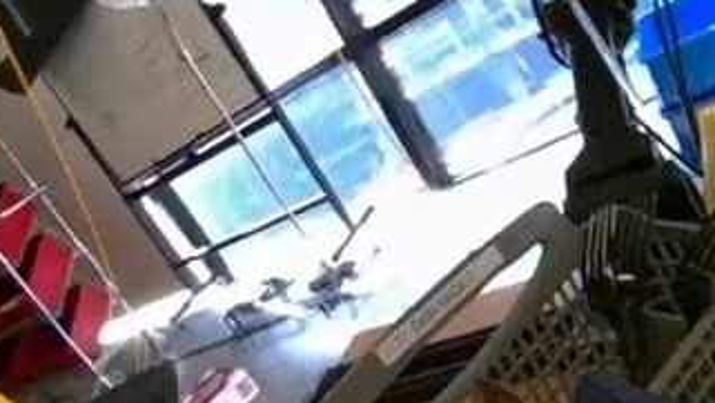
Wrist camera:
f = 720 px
Input: How much more distant than pixel (x=366, y=368) is pixel (x=210, y=361)? Use metres. Digits only.
Output: 2.87
Input: Can you tell how far pixel (x=85, y=225) is from the camera? Use metres. Digits only.
Output: 3.65
Input: Is pixel (x=163, y=30) more distant from the camera than 8 m? Write 1 for yes and 0 for no.
Output: 0
Input: If I drew a straight line from pixel (x=366, y=368) to pixel (x=163, y=30), how long would it be? Use metres. Digits only.
Output: 3.20
Input: Is pixel (x=689, y=343) nearer to the point the photo was taken from than pixel (x=373, y=281)? Write 1 for yes and 0 for no.
Output: 1
Input: Camera distance of pixel (x=197, y=76)? Use metres. Digits only.
Output: 3.38
Input: How far off is pixel (x=85, y=225) from pixel (x=373, y=281)? Use metres. Digits only.
Output: 1.58
